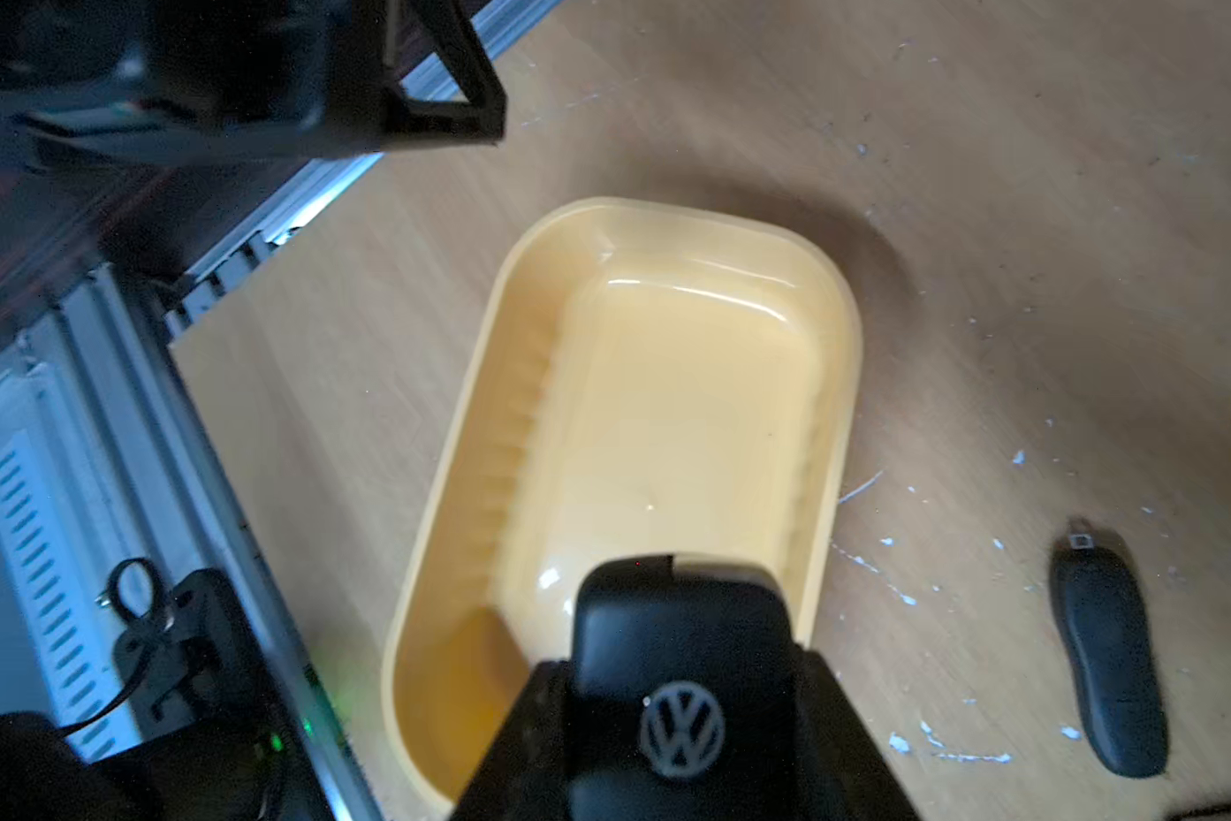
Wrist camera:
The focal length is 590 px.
[request] Ignore everything else; how wide is the black car key at x=1093, y=586?
[reply] The black car key at x=1093, y=586: about 3.1 centimeters.
